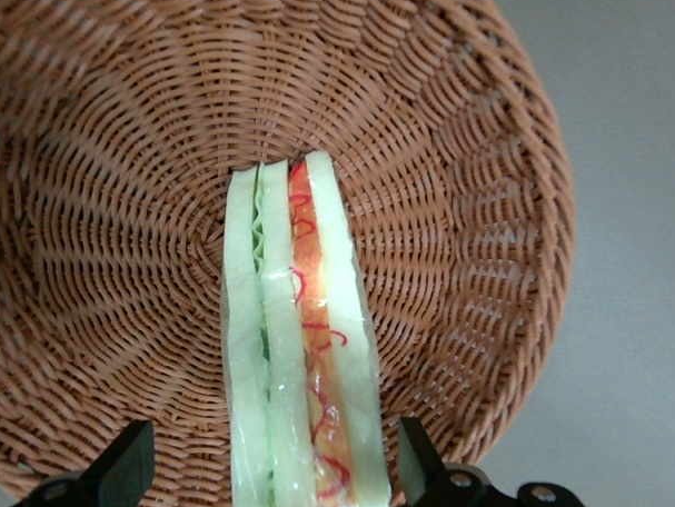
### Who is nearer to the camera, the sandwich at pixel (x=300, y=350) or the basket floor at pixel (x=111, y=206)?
sandwich

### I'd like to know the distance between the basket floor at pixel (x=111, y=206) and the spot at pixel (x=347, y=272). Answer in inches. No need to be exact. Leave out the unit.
5

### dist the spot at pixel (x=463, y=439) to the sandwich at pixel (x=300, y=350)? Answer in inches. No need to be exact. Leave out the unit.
4

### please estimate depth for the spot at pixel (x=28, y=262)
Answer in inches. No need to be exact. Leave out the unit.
8

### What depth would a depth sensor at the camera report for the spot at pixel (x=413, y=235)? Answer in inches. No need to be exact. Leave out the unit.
9

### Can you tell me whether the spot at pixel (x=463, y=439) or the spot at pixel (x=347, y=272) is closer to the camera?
spot at pixel (x=347, y=272)

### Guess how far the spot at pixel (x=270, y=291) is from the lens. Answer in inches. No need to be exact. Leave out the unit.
6

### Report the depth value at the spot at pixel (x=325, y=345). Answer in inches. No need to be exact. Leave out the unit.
6

